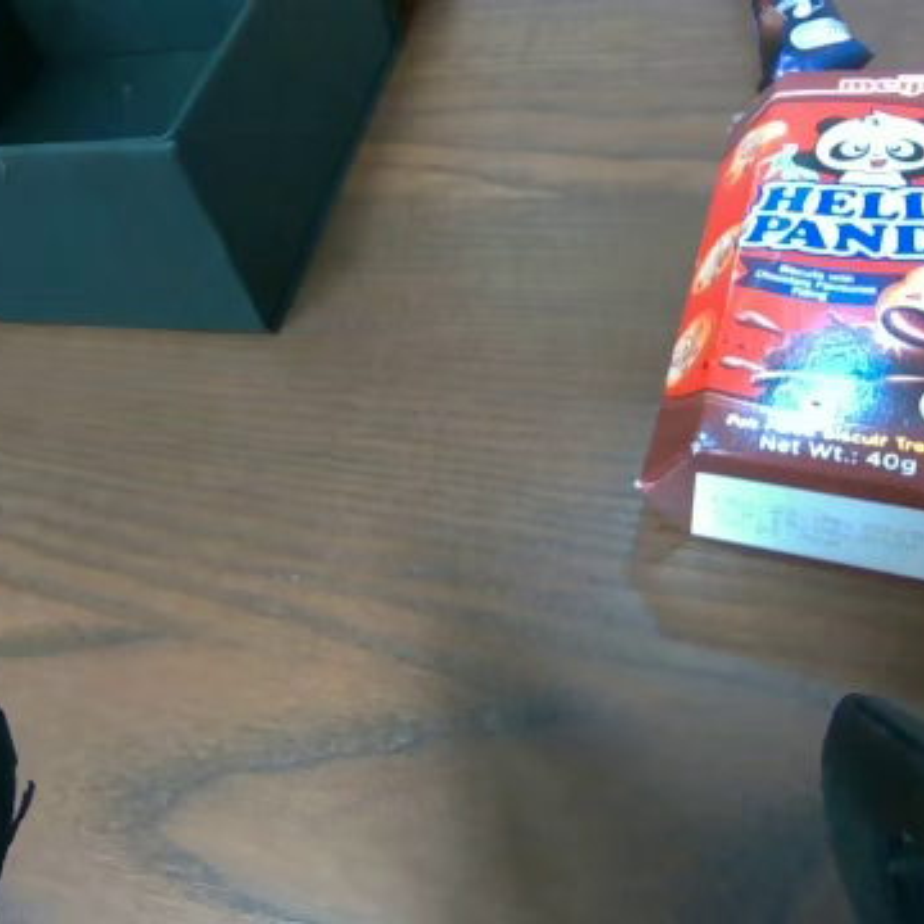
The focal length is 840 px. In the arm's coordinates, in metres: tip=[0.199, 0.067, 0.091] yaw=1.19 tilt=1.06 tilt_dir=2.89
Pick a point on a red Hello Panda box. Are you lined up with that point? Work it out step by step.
Red Hello Panda box: pixel (838, 435)
Spot straight below the gripper: (512, 896)
Offset right in the image: about 0.079 m
Offset up in the image: about 0.080 m
Image right, in the arm's axes = (cos(yaw), sin(yaw)) = (cos(1.19), sin(1.19)) = (0.372, 0.928)
Image up, in the arm's axes = (-sin(yaw), cos(yaw)) = (-0.928, 0.372)
Move = offset right * image right + offset up * image up = 0.079 * (0.372, 0.928) + 0.080 * (-0.928, 0.372) = (-0.045, 0.103) m
Goal = tip + move = (0.199, 0.067) + (-0.045, 0.103) = (0.154, 0.170) m
Distance to move = sqrt((-0.045)^2 + 0.103^2) = 0.112 m
Lined up (within 0.02 m)? 0.112 >= 0.02, so no
